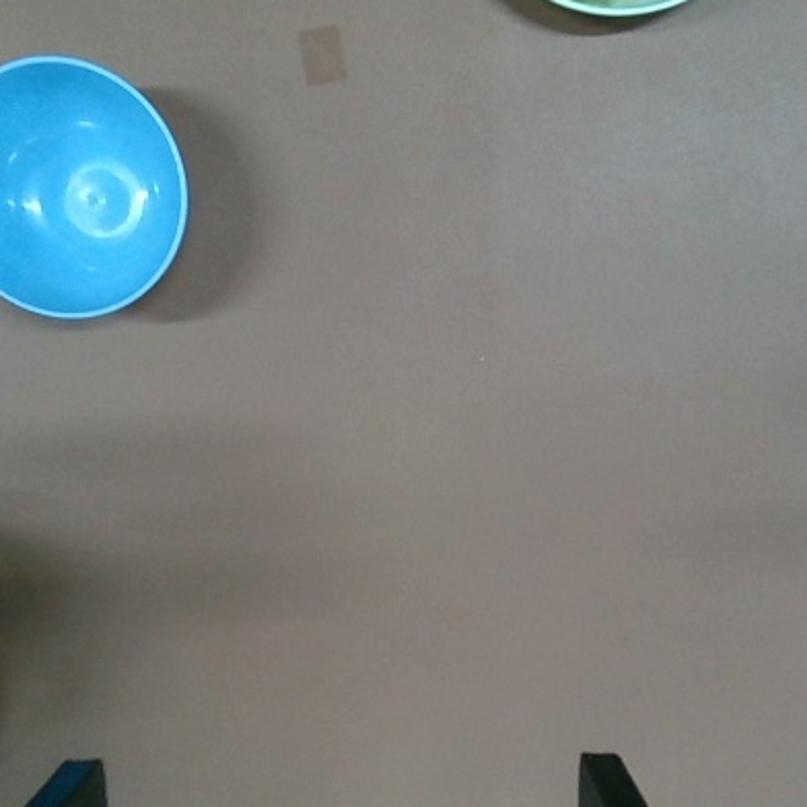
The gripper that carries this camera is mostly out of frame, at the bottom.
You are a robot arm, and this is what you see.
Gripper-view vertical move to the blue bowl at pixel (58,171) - up
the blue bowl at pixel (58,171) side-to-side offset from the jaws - left by 7.5 inches
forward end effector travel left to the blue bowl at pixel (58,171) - 12.6 inches
